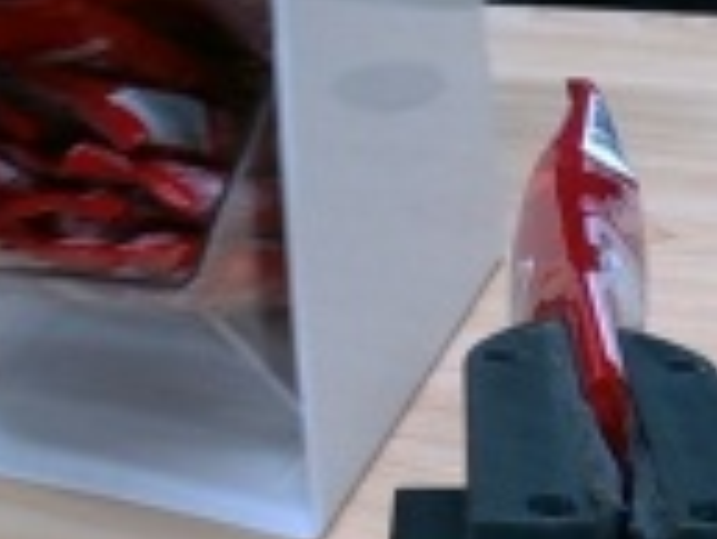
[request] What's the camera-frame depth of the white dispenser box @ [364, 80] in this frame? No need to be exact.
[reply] 26 cm
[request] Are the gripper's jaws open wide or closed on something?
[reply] The jaws are closed on a shiny red packet.
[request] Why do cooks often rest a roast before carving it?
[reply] To keep the juices in
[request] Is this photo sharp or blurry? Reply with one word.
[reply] Blurry
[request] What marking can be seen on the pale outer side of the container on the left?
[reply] There is a faint grey oval near the top of it.
